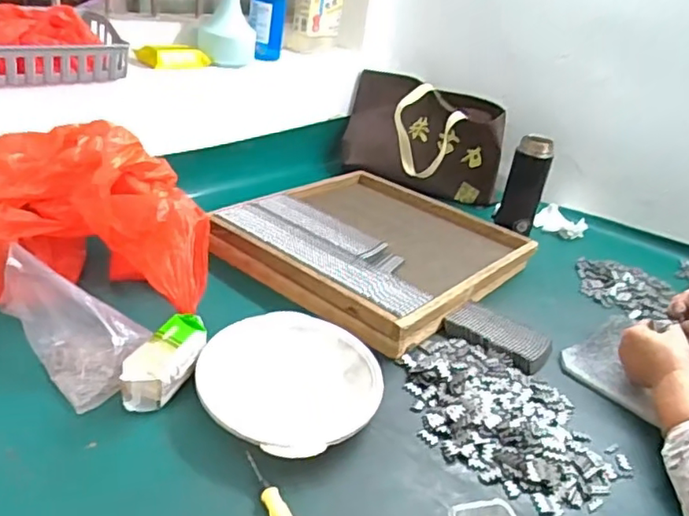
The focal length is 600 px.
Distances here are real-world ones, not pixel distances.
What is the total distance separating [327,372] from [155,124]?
0.549 meters

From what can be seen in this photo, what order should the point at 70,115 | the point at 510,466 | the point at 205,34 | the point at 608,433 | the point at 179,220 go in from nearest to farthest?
the point at 510,466
the point at 608,433
the point at 179,220
the point at 70,115
the point at 205,34

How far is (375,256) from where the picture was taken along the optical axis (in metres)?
0.888

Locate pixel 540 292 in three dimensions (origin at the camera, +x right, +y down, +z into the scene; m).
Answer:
(0.314, 0.055, 0.961)

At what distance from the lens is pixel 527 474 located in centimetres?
60.4

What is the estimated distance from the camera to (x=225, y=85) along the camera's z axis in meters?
1.090

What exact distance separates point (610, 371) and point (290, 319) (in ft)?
1.385

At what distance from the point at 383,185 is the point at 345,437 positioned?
0.636 m

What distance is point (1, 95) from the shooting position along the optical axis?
79.2 centimetres

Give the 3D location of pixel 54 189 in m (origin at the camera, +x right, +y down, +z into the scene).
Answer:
(-0.357, -0.084, 0.747)

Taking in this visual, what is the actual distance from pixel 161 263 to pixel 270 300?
0.596 ft

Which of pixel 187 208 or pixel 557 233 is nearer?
pixel 187 208

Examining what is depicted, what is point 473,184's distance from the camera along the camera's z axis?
123.6 centimetres

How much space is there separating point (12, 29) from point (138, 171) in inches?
9.31

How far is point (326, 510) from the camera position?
21.30 inches

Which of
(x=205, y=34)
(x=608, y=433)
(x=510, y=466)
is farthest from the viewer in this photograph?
(x=205, y=34)

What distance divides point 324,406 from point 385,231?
0.442 meters

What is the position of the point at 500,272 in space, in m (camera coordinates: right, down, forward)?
(0.234, 0.022, 0.899)

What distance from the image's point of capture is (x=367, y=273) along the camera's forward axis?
2.737ft

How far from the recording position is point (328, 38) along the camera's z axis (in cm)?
126.0

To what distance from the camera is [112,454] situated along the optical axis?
0.576 meters

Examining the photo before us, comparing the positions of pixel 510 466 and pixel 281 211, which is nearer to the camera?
pixel 510 466
